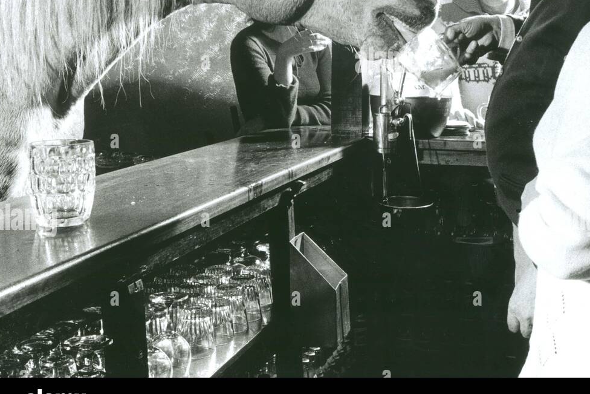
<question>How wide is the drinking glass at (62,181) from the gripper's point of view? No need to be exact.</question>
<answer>0.1m</answer>
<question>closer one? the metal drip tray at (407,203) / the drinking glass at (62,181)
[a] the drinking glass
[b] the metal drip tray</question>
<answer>a</answer>
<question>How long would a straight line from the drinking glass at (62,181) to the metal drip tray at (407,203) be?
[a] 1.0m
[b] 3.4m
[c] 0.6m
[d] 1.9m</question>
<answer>a</answer>
